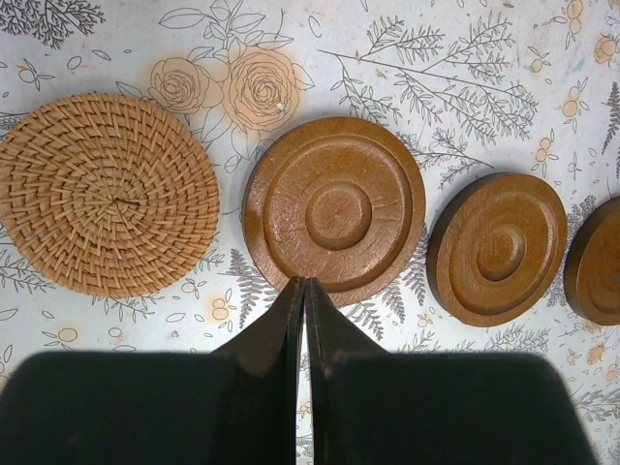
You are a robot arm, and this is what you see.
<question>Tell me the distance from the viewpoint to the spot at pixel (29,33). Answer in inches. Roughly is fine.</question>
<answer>6 in.</answer>
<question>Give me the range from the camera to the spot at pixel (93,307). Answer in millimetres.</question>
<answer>195 mm.</answer>
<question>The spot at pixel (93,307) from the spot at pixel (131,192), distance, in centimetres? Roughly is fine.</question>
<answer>7 cm.</answer>
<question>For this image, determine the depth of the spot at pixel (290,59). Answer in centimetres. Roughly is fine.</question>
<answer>19 cm.</answer>
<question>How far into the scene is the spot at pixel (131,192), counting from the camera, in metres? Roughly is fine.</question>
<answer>0.18 m.</answer>
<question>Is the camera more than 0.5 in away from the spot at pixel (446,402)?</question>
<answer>Yes.</answer>
